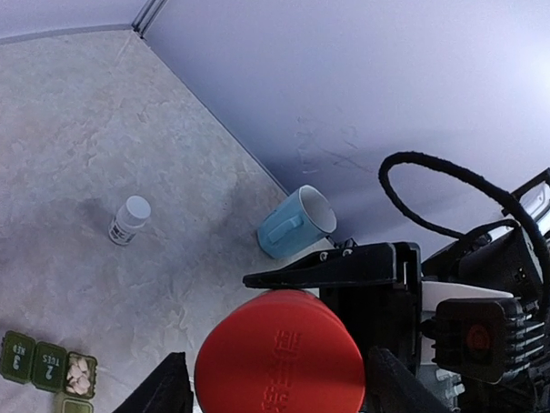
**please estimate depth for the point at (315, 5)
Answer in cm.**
The camera is 54.9 centimetres from the point at (315, 5).

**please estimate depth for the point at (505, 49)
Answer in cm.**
The camera is 45.9 centimetres from the point at (505, 49).

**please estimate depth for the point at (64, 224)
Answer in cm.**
The camera is 29.9 centimetres from the point at (64, 224).

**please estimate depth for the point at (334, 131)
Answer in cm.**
The camera is 66.2 centimetres from the point at (334, 131).

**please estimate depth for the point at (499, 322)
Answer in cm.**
The camera is 9.8 centimetres from the point at (499, 322).

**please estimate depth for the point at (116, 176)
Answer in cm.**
The camera is 38.7 centimetres from the point at (116, 176).

